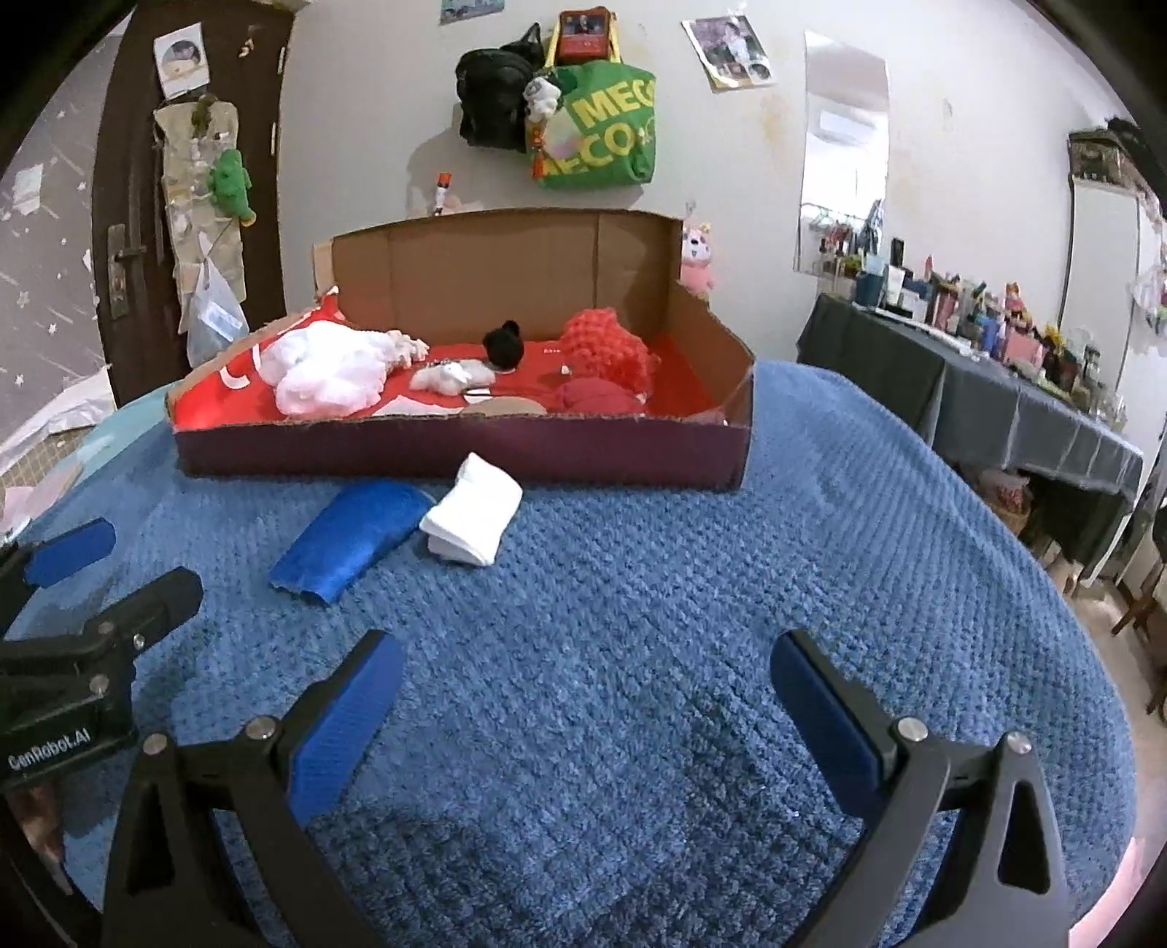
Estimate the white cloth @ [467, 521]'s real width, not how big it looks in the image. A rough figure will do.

3 cm

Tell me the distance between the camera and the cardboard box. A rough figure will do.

39 cm

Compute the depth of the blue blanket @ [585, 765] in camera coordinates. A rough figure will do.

11 cm

